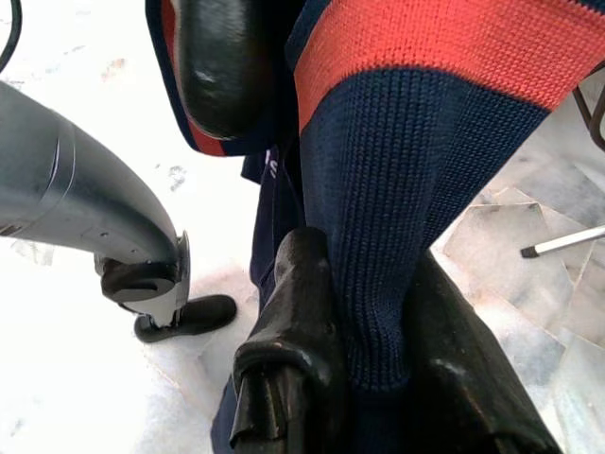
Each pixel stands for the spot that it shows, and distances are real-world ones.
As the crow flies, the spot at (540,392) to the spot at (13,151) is 944 mm.
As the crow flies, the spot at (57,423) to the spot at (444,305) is 807 mm.
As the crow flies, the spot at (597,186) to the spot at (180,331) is 1138 mm.
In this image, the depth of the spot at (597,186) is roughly 1045 mm.
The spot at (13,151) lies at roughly 235 mm from the camera.
